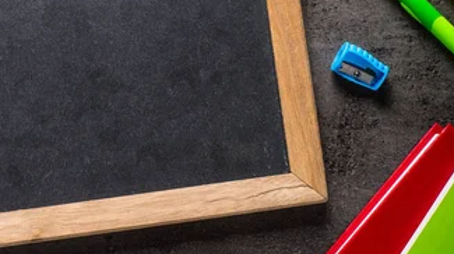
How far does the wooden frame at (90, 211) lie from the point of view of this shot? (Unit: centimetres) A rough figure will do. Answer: About 58 centimetres
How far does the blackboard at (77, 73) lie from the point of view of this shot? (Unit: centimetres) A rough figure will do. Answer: About 58 centimetres
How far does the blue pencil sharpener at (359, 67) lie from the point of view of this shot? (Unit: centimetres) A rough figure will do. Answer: About 58 centimetres
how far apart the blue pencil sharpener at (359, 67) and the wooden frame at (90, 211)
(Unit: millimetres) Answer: About 161 millimetres
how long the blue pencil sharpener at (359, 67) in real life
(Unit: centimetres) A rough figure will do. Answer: About 3 centimetres
